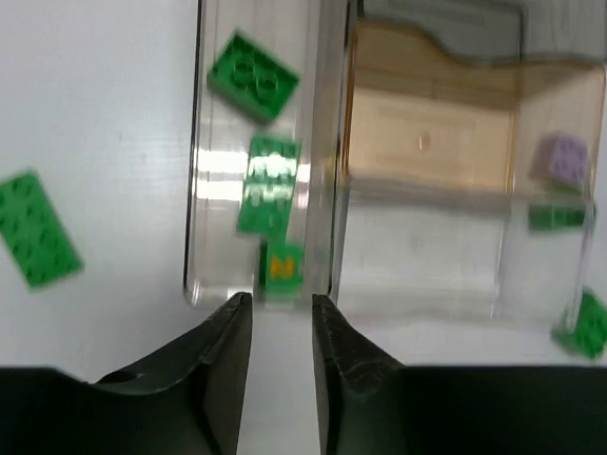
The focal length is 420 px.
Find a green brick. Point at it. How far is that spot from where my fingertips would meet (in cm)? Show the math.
Where the fingertips would meet: pixel (280, 303), depth ~ 14.9 cm
Green brick: pixel (30, 229), depth ~ 23.8 cm
Ahead = object depth - fingertip depth = 23.8 - 14.9 = 8.9 cm
Right of the fingertips ~ -14.9 cm
Down from the fingertips ~ -3.3 cm
Straight-line distance = sqrt(ahead**2 + right**2 + down**2) = sqrt(8.9**2 + (-14.9)**2 + (-3.3)**2) = 17.7 cm
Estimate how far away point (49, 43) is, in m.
0.240
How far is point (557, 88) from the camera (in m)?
0.270
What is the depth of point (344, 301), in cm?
29.0
